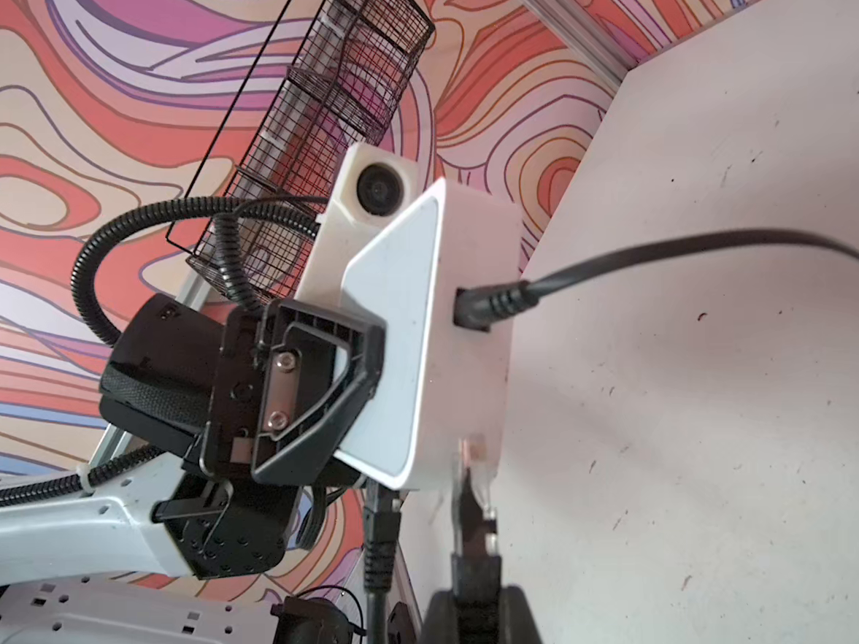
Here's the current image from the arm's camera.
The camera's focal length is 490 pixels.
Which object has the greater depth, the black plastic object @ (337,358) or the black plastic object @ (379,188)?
The black plastic object @ (379,188) is further away.
